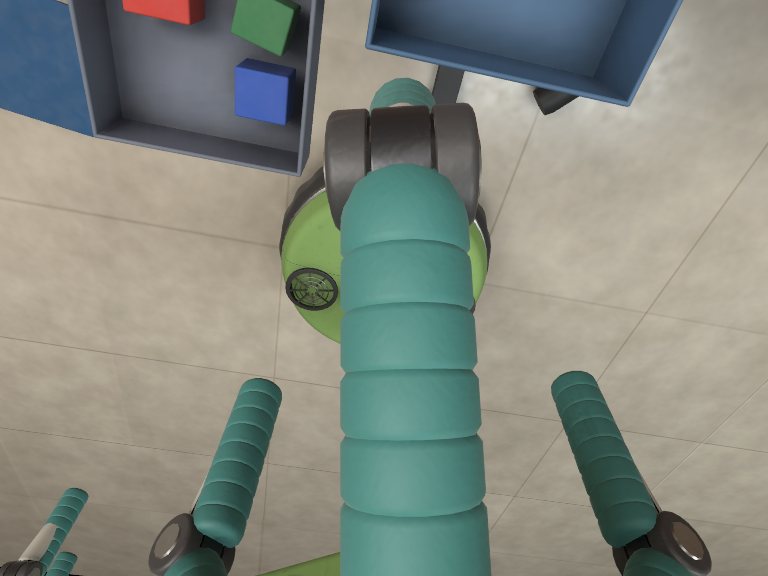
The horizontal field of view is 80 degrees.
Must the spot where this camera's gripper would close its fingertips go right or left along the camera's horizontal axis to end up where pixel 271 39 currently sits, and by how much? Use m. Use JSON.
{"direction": "left", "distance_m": 0.096}

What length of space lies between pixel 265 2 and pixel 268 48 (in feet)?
0.102

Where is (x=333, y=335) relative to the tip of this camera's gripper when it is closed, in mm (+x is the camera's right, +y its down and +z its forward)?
(-150, 126, 1162)

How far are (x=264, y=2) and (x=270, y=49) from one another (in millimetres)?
32

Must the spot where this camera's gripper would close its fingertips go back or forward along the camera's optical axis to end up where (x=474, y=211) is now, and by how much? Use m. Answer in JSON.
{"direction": "back", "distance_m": 0.083}

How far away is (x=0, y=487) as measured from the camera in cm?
232.3

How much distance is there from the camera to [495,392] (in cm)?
177.7

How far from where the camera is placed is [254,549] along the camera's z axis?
267.0cm

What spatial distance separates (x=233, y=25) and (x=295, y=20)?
0.159 ft

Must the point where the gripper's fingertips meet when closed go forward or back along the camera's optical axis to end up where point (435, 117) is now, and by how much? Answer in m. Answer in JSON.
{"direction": "back", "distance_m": 0.085}

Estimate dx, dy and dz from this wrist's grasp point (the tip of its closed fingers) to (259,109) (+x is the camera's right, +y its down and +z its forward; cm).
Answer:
(-11.3, -15.9, 25.5)

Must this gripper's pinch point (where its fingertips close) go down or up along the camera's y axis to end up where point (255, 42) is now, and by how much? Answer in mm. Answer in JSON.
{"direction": "up", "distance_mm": 201}

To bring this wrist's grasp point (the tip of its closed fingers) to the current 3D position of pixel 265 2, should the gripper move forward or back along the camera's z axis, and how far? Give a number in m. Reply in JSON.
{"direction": "forward", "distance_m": 0.211}

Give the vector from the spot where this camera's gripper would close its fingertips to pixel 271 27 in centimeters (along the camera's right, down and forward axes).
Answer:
(-9.5, -20.9, 22.1)

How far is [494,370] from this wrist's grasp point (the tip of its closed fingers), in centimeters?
164.8

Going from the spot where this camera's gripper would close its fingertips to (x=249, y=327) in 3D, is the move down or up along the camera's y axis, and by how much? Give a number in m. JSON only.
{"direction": "down", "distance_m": 0.130}

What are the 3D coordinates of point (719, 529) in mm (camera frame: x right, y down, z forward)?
(1737, 1250, 2372)

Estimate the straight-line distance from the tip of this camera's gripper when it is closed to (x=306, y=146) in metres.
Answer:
0.324

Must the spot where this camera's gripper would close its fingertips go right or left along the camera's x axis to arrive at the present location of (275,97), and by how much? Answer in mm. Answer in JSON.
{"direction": "left", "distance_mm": 98}

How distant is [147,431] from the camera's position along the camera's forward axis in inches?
78.62
